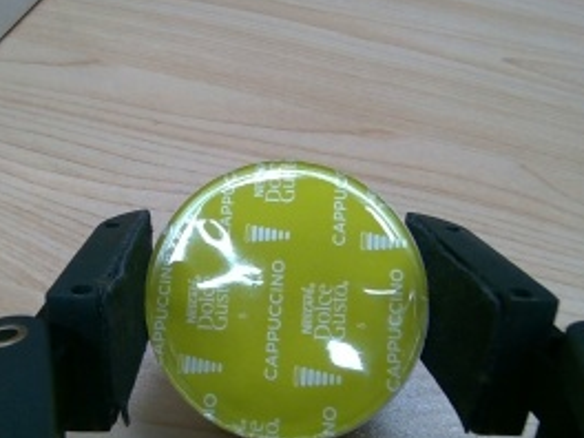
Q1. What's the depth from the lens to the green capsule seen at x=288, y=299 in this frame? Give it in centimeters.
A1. approximately 8.1 cm

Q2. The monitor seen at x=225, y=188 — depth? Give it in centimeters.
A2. monitor not found

